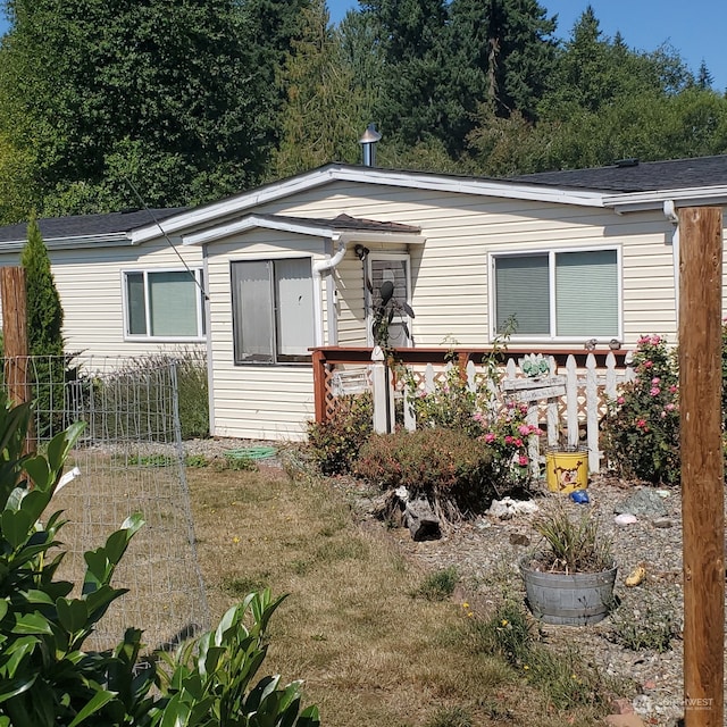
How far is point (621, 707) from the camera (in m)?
4.047
